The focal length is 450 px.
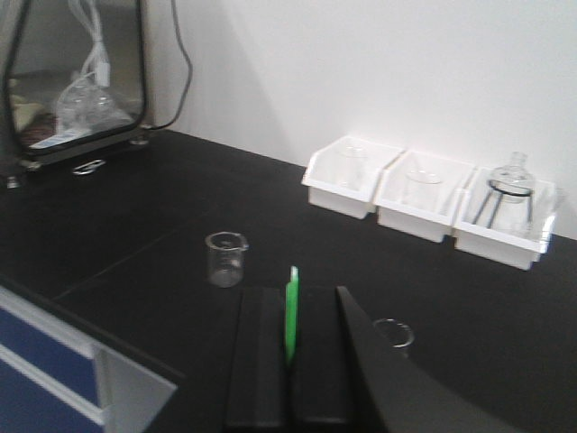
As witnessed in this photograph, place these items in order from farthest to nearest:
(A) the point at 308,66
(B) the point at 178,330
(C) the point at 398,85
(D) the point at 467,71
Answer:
(A) the point at 308,66
(C) the point at 398,85
(D) the point at 467,71
(B) the point at 178,330

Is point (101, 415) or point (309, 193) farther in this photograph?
point (309, 193)

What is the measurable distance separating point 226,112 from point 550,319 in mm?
956

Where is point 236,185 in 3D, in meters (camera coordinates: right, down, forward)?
(-0.123, -0.043, 1.080)

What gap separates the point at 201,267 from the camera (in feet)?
2.484

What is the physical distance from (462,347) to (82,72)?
39.79 inches

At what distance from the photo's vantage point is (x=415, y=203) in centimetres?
93.9

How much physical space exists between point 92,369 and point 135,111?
743 millimetres

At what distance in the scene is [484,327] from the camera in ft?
2.215

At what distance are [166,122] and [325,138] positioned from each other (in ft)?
1.826

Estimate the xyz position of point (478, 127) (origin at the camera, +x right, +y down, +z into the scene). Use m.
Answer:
(0.423, -0.168, 0.996)

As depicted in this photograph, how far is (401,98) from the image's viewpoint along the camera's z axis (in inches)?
41.55

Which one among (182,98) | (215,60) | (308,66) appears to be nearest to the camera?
(308,66)

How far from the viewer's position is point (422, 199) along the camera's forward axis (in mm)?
929

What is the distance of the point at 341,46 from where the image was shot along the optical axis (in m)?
1.083

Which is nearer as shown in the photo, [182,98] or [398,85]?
[398,85]

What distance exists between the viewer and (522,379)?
587 mm

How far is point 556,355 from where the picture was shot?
0.632 metres

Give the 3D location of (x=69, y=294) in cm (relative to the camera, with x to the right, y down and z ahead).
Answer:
(-32.5, 13.7, 67.5)

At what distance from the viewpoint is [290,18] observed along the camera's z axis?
1121mm

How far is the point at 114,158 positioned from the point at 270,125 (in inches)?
16.73

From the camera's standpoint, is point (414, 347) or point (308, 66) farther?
point (308, 66)

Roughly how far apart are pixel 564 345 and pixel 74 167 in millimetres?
1070
